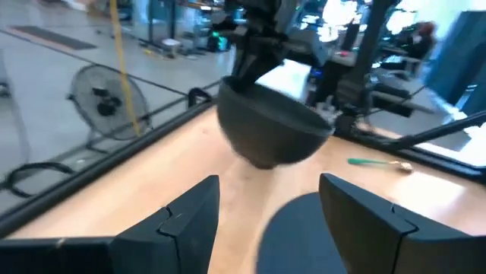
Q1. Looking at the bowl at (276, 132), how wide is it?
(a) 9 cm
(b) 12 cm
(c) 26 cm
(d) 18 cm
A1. (b)

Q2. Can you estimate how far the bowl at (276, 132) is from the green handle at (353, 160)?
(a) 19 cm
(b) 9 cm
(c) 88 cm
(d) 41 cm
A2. (d)

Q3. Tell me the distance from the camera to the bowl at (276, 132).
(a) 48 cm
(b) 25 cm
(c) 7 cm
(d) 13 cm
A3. (b)

